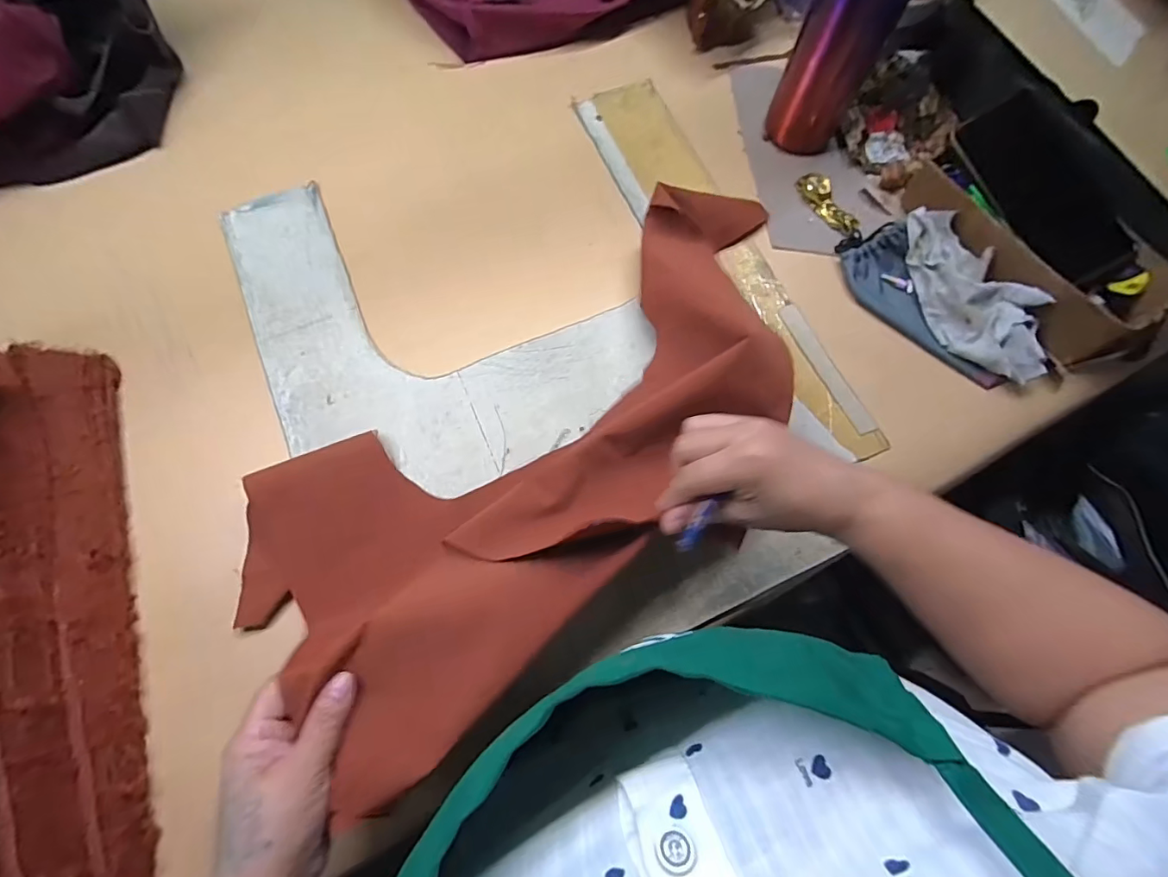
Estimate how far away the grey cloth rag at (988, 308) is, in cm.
44.1
